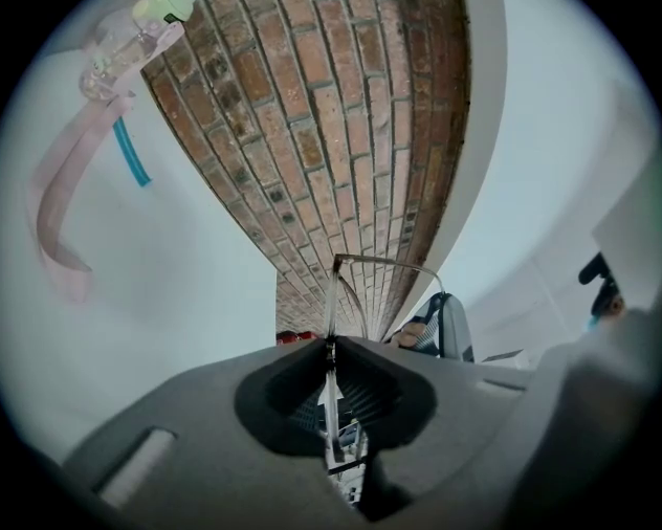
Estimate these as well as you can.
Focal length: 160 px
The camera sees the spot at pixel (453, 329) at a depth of 0.125 m.
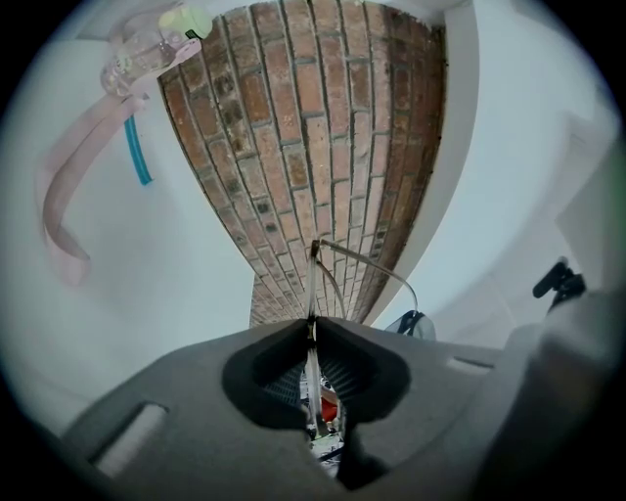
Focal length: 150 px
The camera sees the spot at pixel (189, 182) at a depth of 0.286 m.
